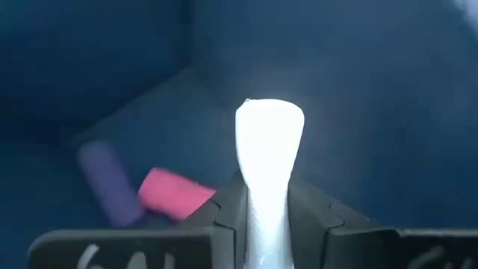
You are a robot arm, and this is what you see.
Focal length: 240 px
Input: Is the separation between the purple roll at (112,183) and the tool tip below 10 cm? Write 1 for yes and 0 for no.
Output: 0
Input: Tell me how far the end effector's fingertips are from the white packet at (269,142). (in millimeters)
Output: About 22 mm
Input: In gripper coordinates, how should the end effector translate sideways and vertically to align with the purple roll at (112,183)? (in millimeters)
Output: Left 155 mm; down 91 mm
